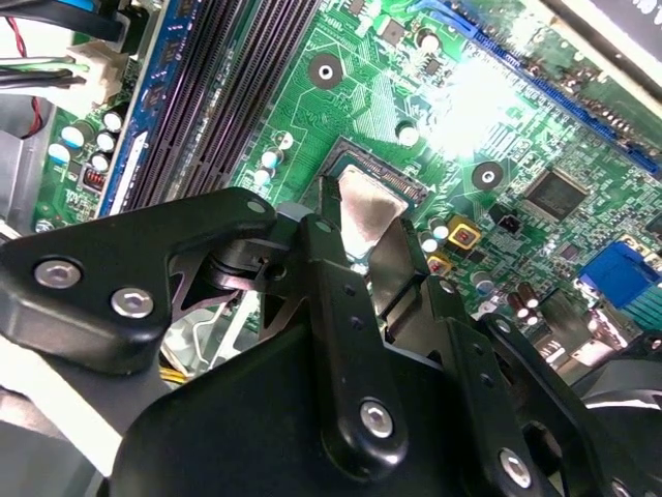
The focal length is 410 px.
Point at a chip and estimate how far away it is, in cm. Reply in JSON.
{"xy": [554, 196], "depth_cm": 16.5}
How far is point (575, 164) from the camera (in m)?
0.160
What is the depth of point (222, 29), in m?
0.134
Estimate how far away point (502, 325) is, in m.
0.123
